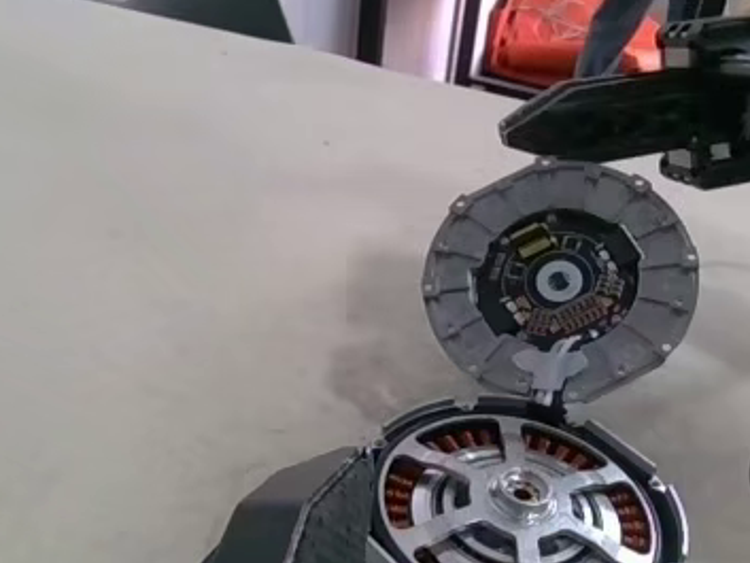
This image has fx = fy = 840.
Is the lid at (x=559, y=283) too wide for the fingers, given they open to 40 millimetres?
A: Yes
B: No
A
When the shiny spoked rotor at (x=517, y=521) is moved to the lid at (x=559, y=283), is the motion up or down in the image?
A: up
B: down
A
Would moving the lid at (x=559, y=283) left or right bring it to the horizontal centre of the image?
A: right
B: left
B
